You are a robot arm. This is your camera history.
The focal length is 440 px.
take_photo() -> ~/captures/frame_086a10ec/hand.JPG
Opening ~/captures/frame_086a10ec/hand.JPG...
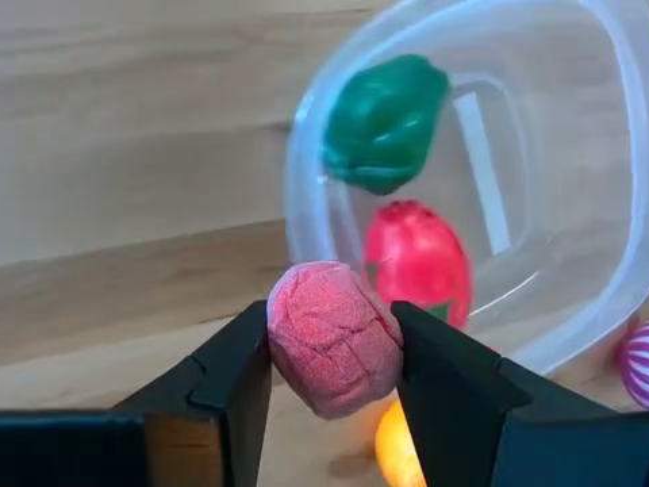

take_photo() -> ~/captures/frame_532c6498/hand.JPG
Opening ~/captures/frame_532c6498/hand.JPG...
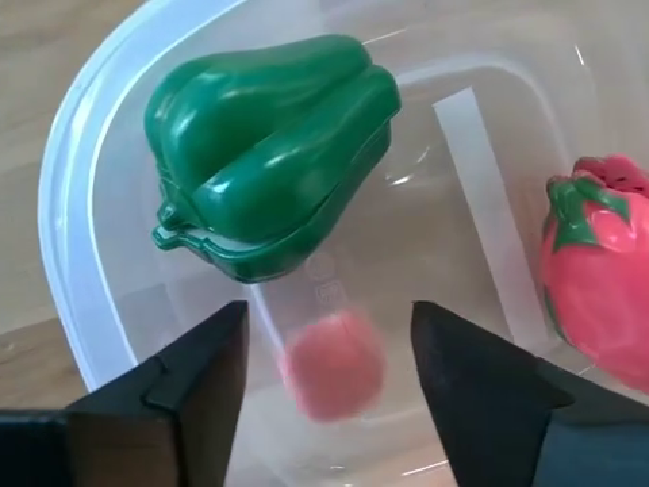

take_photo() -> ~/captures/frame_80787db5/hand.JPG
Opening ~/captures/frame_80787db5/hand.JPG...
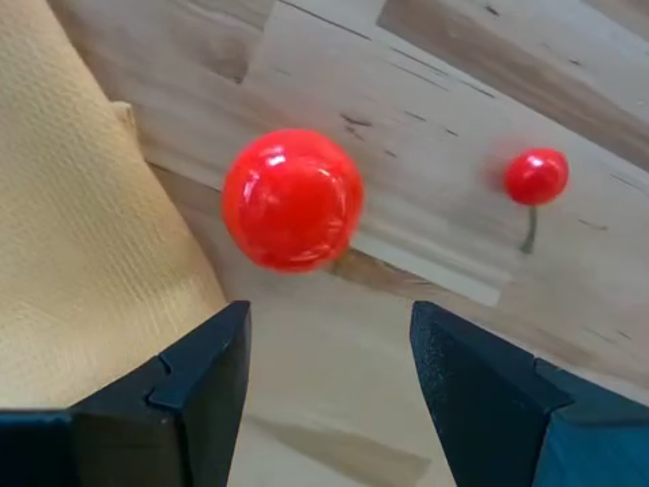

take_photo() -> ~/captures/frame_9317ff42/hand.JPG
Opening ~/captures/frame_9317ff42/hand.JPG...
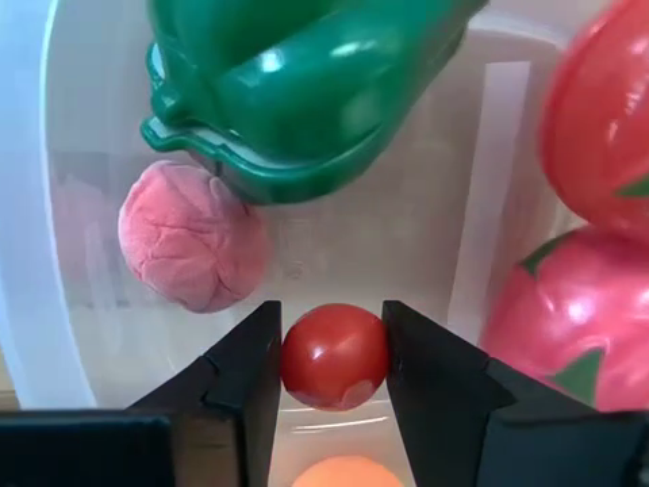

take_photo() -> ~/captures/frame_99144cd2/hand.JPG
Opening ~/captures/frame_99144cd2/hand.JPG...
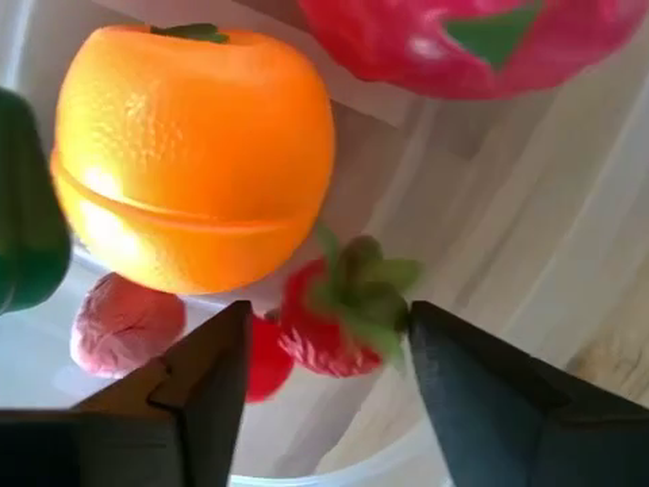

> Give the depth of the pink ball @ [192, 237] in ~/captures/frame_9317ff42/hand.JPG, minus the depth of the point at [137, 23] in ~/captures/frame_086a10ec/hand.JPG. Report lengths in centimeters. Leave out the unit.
-8.3
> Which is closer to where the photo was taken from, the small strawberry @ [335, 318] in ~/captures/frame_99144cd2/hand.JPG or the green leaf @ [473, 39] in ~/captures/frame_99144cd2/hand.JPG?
green leaf
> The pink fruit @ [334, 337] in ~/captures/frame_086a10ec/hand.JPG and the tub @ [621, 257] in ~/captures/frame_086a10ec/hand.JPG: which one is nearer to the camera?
pink fruit
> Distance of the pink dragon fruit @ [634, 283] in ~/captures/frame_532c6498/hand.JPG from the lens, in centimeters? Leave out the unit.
9.7
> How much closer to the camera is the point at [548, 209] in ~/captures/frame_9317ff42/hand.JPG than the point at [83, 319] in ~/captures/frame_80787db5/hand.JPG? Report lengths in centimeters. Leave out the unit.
5.7
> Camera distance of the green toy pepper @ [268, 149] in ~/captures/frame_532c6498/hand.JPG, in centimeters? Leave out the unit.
8.1
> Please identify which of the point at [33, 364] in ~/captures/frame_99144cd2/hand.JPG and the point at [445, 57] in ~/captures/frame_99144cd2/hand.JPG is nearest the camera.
point at [445, 57] in ~/captures/frame_99144cd2/hand.JPG
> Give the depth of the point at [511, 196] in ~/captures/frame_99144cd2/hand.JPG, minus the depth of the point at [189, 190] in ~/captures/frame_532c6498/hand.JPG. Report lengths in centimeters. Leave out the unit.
3.4
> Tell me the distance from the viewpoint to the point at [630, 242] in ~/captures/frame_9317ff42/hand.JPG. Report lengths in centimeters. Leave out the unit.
9.7
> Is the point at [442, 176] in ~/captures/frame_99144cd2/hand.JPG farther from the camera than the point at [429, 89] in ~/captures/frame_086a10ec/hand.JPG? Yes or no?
No
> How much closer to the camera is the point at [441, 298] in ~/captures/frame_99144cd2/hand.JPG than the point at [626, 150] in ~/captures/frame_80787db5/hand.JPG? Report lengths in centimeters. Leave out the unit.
6.9
